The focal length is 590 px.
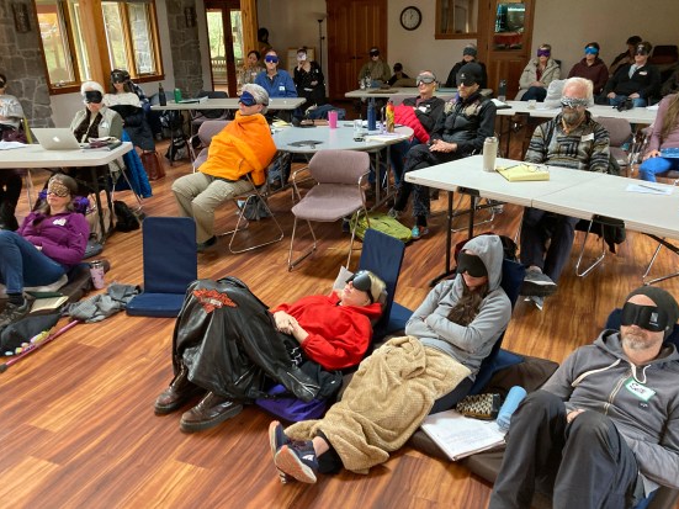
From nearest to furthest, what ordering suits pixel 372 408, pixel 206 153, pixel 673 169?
pixel 372 408 → pixel 673 169 → pixel 206 153

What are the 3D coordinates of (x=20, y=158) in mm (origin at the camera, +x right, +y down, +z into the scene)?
(-2632, -793, 4893)

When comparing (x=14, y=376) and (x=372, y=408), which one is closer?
(x=372, y=408)

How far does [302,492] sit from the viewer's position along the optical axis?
2.41m

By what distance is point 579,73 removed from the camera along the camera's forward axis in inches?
357

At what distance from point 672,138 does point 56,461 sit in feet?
16.2

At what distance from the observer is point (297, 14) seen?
40.7 feet

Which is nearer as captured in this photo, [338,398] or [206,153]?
[338,398]

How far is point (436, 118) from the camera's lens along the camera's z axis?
559 cm

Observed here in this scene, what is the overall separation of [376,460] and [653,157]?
373 cm

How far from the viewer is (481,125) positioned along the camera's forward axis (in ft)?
16.4

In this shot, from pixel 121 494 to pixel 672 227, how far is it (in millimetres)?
2777

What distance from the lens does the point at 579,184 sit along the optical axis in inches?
144

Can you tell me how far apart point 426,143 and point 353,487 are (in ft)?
11.8

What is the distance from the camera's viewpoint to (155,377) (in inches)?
127

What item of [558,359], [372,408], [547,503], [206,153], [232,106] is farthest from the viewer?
[232,106]

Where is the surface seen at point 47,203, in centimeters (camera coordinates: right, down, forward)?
(-208, -36, 422)

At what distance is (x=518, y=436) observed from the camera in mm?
2003

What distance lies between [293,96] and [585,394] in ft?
21.6

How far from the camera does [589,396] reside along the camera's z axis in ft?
7.37

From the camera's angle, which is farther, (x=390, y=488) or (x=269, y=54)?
(x=269, y=54)

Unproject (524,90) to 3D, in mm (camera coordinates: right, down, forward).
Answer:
(2801, -2483, 8981)

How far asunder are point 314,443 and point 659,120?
4.17 metres
